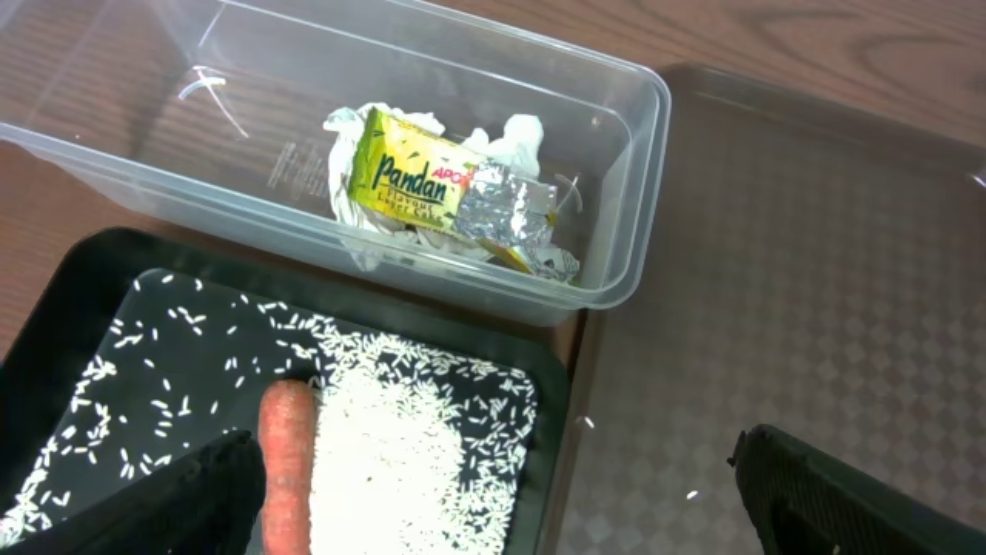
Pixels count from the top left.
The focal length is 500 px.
[INFO] sideways offset of the carrot at pixel (288, 400) from fingertips: left by 0.106 m
[INFO] depth reading for the yellow-green wrapper at pixel (412, 167): 0.280 m
[INFO] fingertips → the black tray at pixel (56, 346): 0.281 m
[INFO] the yellow-green wrapper at pixel (412, 167) side-to-side offset from the gripper axis: left by 0.047 m
[INFO] the carrot at pixel (288, 400) forward separation from the fingertips along the gripper's axis: 0.131 m
